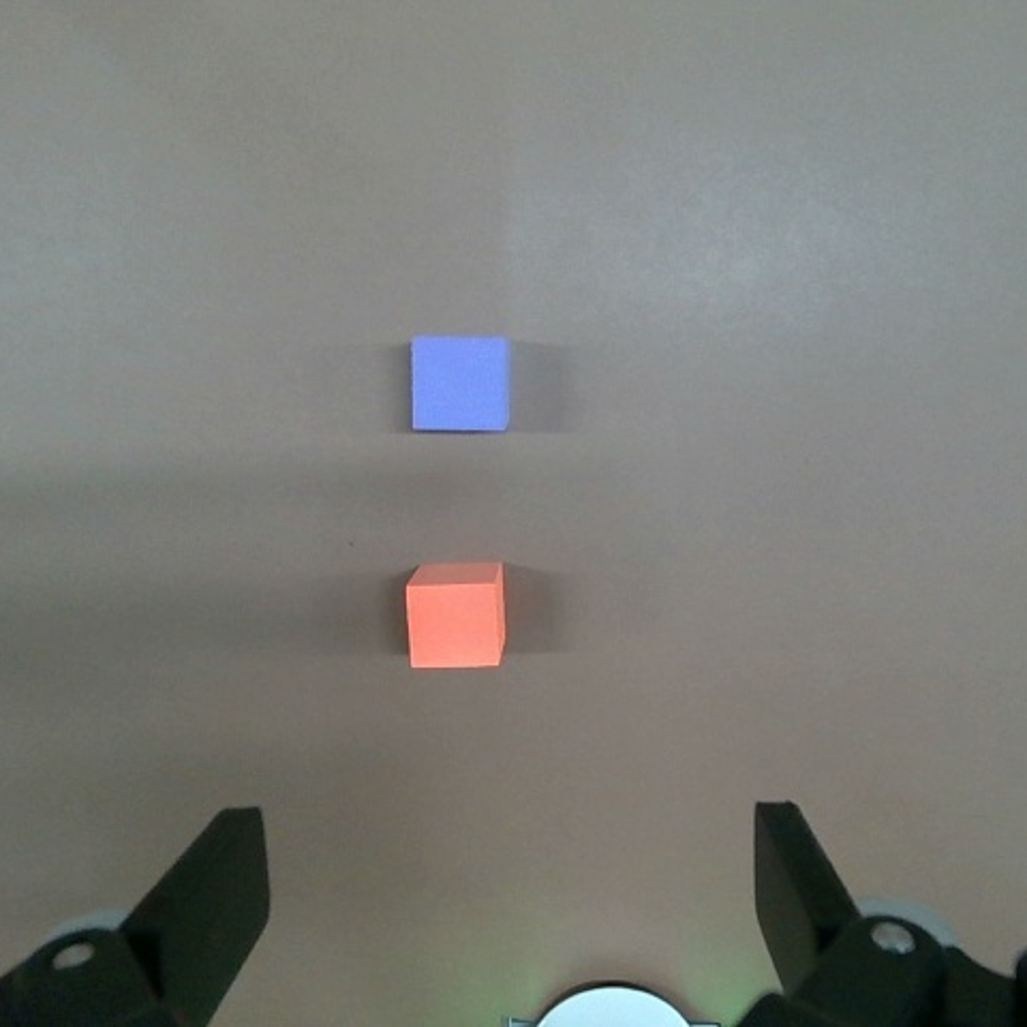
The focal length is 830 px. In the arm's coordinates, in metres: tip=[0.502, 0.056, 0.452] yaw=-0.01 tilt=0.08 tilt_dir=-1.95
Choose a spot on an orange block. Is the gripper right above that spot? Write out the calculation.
Orange block: pixel (456, 617)
Where the gripper would land: (563, 478)
Offset right in the picture ≈ -0.073 m
Offset up in the picture ≈ -0.087 m
Picture right, in the arm's axes = (cos(yaw), sin(yaw)) = (cos(-0.01), sin(-0.01)) = (1.000, -0.010)
Picture up, in the arm's axes = (-sin(yaw), cos(yaw)) = (0.010, 1.000)
Move = offset right × picture right + offset up × picture up = -0.073 × (1.000, -0.010) + (-0.087) × (0.010, 1.000) = (-0.074, -0.086) m
Goal = tip + move = (0.502, 0.056) + (-0.074, -0.086) = (0.428, -0.030) m
Distance to move = √((-0.074)² + (-0.086)²) = 0.113 m
Lined up (within 0.02 m)? 0.113 ≥ 0.02, so no
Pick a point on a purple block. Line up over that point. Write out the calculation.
Purple block: pixel (461, 384)
Where the gripper would land: (563, 478)
Offset right in the picture ≈ -0.064 m
Offset up in the picture ≈ 0.071 m
Picture right, in the arm's axes = (cos(yaw), sin(yaw)) = (cos(-0.01), sin(-0.01)) = (1.000, -0.010)
Picture up, in the arm's axes = (-sin(yaw), cos(yaw)) = (0.010, 1.000)
Move = offset right × picture right + offset up × picture up = -0.064 × (1.000, -0.010) + 0.071 × (0.010, 1.000) = (-0.063, 0.072) m
Goal = tip + move = (0.502, 0.056) + (-0.063, 0.072) = (0.439, 0.128) m
Distance to move = √((-0.063)² + 0.072²) = 0.096 m
Lined up before moving (within 0.02 m)? 0.096 ≥ 0.02, so no
